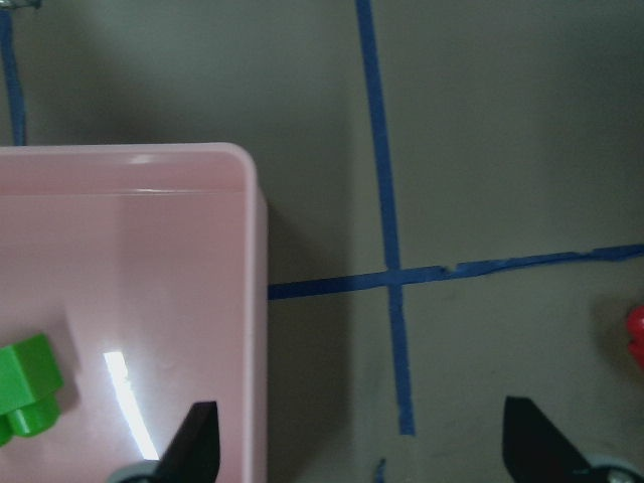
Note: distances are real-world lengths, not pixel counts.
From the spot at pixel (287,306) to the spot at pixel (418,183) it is 5 in.
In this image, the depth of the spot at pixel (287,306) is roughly 12 in.
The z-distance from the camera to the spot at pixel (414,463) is 12 in.
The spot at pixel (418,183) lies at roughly 12 in from the camera.
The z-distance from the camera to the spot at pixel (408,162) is 12 in.
